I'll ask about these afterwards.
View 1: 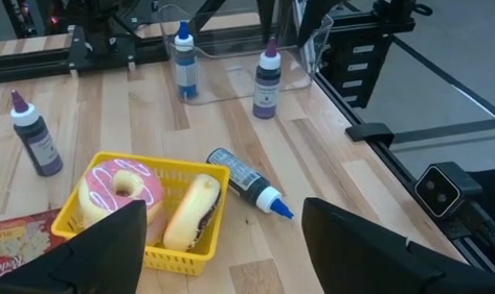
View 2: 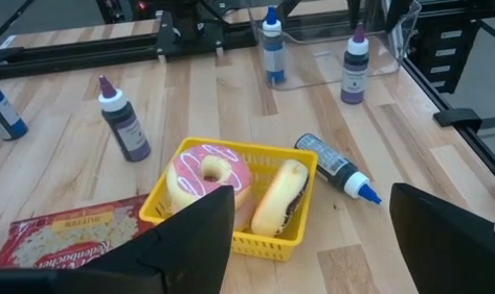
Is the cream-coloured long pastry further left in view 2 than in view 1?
No

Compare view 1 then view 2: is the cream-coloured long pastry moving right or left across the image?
Right

